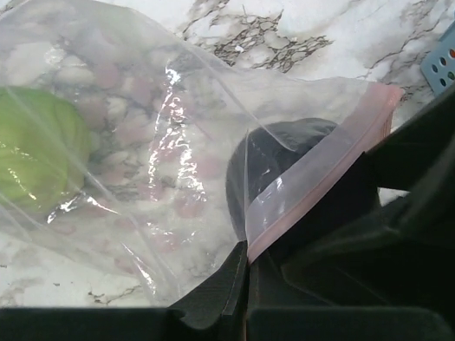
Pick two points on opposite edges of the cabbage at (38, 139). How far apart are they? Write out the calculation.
Real size: about 12.0 cm
Opposite edges: (38, 219), (39, 90)
Size in the image = sqrt((39 - 38)^2 + (219 - 90)^2) = 129 px
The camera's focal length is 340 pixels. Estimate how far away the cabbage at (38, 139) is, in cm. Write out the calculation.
Distance from the camera = focal length * real size / size in the image = 340 * 12.0 / 129 = 31.6 cm
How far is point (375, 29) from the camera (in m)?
0.34
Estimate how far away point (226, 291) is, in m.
0.09
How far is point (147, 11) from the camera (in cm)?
33.1
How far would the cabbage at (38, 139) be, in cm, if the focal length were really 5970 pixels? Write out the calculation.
Distance from the camera = focal length * real size / size in the image = 5970 * 12.0 / 129 = 555.3 cm
